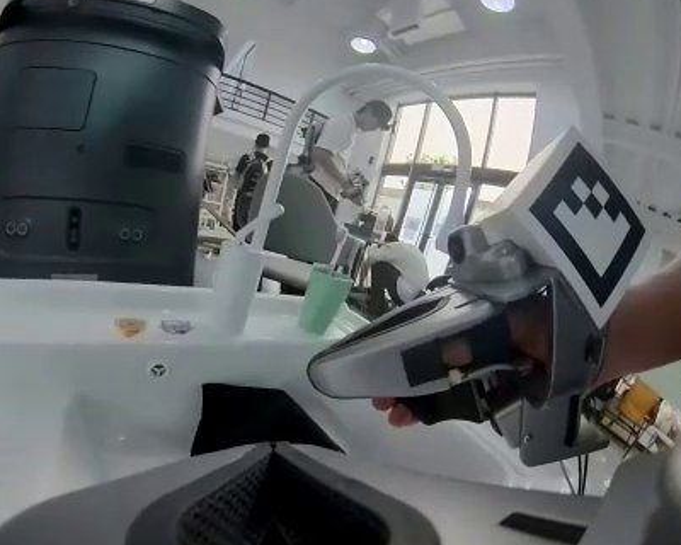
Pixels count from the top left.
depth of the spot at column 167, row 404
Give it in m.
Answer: 0.226 m
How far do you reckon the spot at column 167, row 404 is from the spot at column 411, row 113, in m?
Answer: 7.058 m
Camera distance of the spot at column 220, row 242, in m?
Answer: 1.173 m
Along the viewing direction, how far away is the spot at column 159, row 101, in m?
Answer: 0.389 m
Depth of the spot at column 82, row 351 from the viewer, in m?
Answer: 0.161 m
